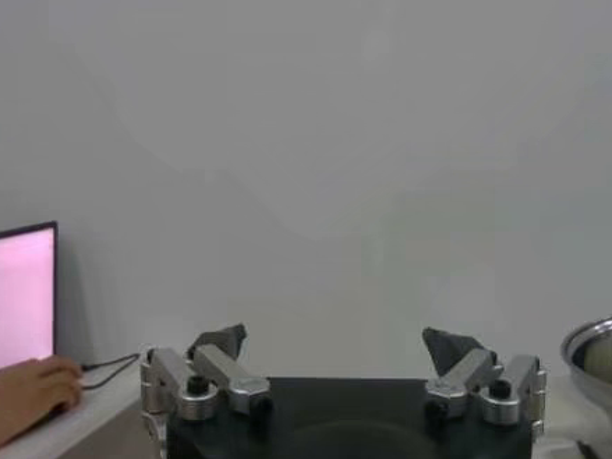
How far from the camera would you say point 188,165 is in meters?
0.71

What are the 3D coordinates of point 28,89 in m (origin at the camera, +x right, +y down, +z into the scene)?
(-0.459, -0.231, 0.763)

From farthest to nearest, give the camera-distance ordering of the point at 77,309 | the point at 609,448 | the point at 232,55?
the point at 77,309 > the point at 232,55 > the point at 609,448

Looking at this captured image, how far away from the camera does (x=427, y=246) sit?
643 millimetres

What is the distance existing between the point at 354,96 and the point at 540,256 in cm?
33.8

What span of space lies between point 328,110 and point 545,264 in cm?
36.9

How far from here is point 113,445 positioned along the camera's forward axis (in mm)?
720

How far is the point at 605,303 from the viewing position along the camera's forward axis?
1.966 ft

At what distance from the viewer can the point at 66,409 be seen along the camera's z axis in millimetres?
528

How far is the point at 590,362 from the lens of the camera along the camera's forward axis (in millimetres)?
404

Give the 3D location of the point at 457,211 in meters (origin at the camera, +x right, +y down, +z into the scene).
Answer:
(0.212, -0.025, 0.632)

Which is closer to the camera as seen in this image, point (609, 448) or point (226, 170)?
point (609, 448)

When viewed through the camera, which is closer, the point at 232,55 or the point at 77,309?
the point at 232,55

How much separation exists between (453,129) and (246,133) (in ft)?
0.99

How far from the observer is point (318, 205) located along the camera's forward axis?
672 millimetres

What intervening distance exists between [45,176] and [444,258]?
649mm

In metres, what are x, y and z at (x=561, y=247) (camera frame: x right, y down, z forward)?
(0.344, 0.024, 0.606)

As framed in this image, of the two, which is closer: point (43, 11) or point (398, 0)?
point (398, 0)

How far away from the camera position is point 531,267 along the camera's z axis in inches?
24.25

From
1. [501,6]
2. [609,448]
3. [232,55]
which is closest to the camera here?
[609,448]

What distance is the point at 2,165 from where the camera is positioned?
2.557 ft

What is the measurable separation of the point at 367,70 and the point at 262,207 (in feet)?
0.82

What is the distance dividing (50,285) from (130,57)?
1.225 ft
